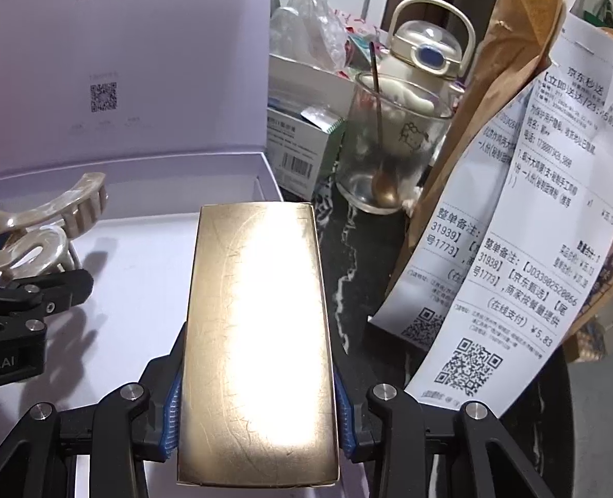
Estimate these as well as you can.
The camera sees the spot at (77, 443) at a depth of 5.4 centimeters.
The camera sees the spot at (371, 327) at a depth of 20.9 centimeters.
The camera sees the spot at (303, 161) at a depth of 25.2 centimeters.
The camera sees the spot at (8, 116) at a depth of 13.1 centimeters.
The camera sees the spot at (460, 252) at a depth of 15.1 centimeters.
